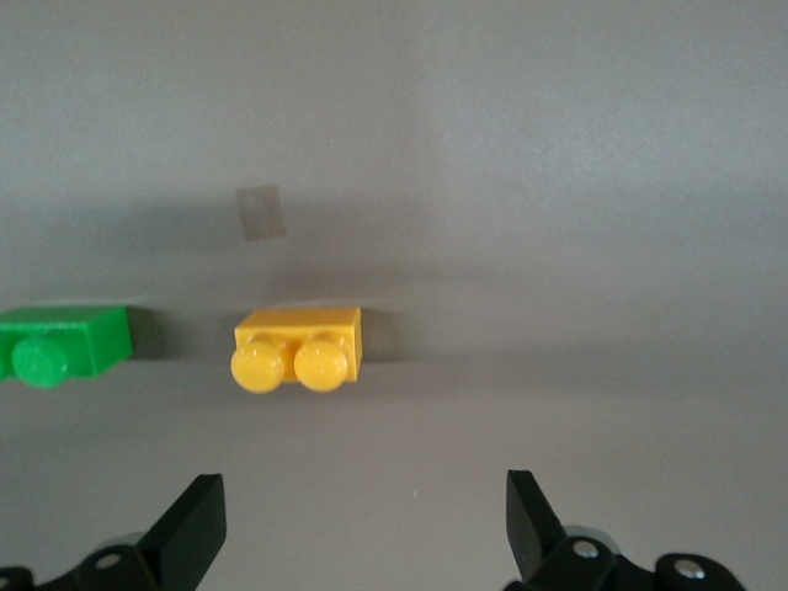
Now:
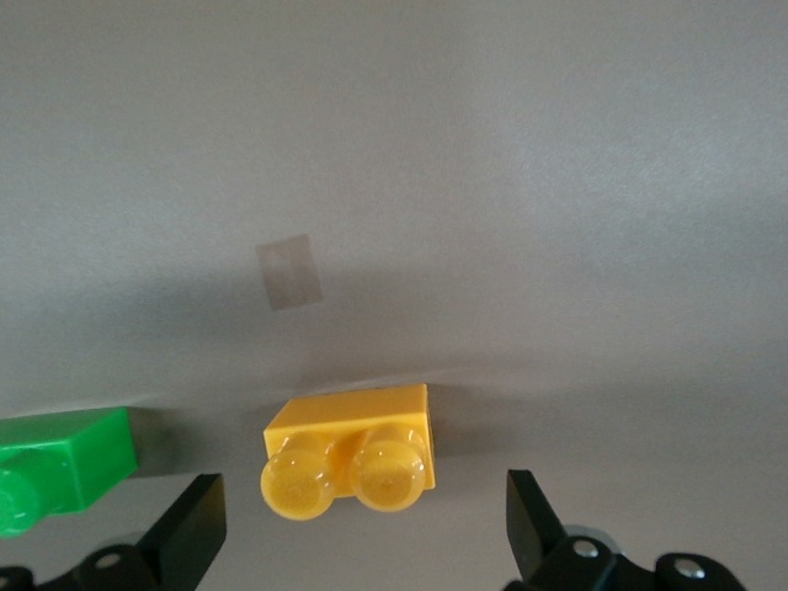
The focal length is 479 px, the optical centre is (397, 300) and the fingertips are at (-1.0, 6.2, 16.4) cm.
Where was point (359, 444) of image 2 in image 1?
[303, 343]
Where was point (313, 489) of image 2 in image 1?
[268, 372]
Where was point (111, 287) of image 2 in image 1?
[116, 209]
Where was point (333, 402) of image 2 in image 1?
[288, 313]
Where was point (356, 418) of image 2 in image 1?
[303, 325]
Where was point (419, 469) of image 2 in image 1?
[344, 365]
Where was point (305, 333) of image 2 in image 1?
[271, 260]
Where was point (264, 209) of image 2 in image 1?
[243, 161]
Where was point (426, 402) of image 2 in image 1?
[358, 319]
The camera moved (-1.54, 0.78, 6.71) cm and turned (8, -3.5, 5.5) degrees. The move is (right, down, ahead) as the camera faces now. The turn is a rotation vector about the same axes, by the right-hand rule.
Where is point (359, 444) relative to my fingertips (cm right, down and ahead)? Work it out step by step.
In image 1: (303, 343)
Lens distortion: small
Without the rotation = (303, 343) rotated by (-8, 3.5, -5.5) degrees = (339, 419)
Disparity in y = 419 - 444 = -25 px
Pixels from centre = 419 - 300 = 119 px
Depth = (focal length * move down - pixels from centre * move ahead) / disparity = (479 * 0.78 - 119 * 6.71) / (-25) = (373.62 - 798.49) / (-25) = -424.87 / (-25) = 17.0 cm
Right of the camera = (x - centre x) * depth / focal length = (359 - 397) * 17.0 / 479 = -1.3 cm
Down from the camera = (y - centre y) * depth / focal length = (444 - 300) * 17.0 / 479 = 5.1 cm
From the fingertips = (right, down, depth) - fingertips = (-1.3, 5.1, 17.0) - (-1.0, 6.2, 16.4) = (-0.3, -1.1, 0.6) cm
Between the fingers? maybe
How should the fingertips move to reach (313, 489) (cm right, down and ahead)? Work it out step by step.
In image 1: (268, 372)
Lens distortion: small
Without the rotation = (268, 372) rotated by (-8, 3.5, -5.5) degrees = (306, 452)
Disparity in y = 452 - 489 = -37 px
Pixels from centre = 452 - 300 = 152 px
Depth = (focal length * move down - pixels from centre * move ahead) / disparity = (479 * 0.78 - 152 * 6.71) / (-37) = (373.62 - 1019.92) / (-37) = -646.3 / (-37) = 17.5 cm
Right of the camera = (x - centre x) * depth / focal length = (313 - 397) * 17.5 / 479 = -3.1 cm
Down from the camera = (y - centre y) * depth / focal length = (489 - 300) * 17.5 / 479 = 6.9 cm
From the fingertips = (right, down, depth) - fingertips = (-3.1, 6.9, 17.5) - (-1.0, 6.2, 16.4) = (-2.1, 0.7, 1.1) cm
Between the fingers? maybe
